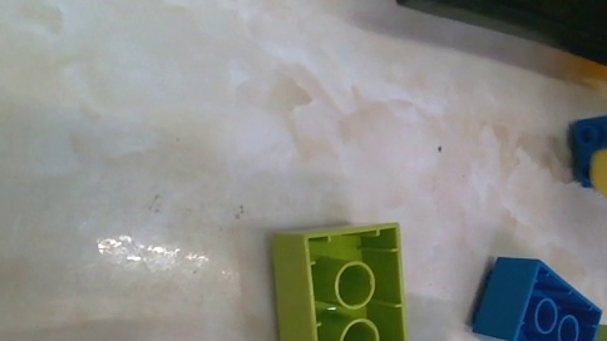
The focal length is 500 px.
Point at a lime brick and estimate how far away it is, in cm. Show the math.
Pixel: (340, 273)
Edges: (280, 325), (405, 315)
Span in the image = √((405 − 280)² + (325 − 315)²) = 125 px
Actual span ≈ 3.6 cm
Distance = focal length × actual span ÷ span in the image = 500 × 3.6 ÷ 125 = 14.4 cm
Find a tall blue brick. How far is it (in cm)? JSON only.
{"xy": [596, 134], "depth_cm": 22.1}
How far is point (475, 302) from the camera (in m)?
0.192
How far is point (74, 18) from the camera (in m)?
0.119
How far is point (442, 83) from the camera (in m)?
0.186
